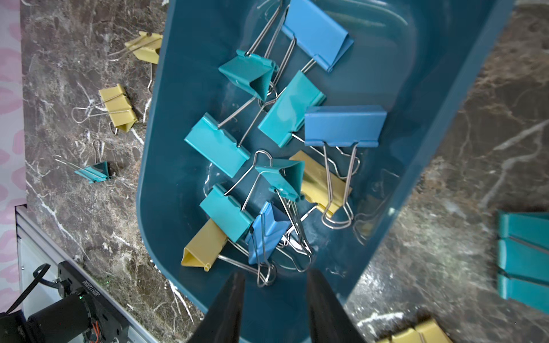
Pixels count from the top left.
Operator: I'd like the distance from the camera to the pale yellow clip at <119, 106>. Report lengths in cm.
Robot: 24.1 cm.
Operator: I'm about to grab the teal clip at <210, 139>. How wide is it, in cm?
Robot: Somewhere near 2.8 cm.
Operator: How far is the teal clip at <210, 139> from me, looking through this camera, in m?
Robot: About 0.161 m.
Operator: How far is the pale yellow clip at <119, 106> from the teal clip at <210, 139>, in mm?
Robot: Looks like 170 mm.
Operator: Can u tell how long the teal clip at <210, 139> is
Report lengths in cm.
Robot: It's about 5.0 cm long.
